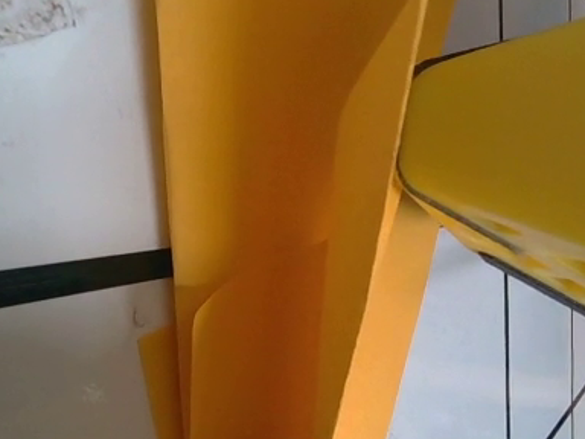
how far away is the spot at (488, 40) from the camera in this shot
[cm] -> 18.7 centimeters
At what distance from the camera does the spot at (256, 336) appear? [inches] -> 3.6 inches
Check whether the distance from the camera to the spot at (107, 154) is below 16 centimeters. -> yep
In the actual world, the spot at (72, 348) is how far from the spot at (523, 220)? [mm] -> 55 millimeters
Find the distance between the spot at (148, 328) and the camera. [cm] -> 8.0 centimeters
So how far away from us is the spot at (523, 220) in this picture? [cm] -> 7.0 centimeters
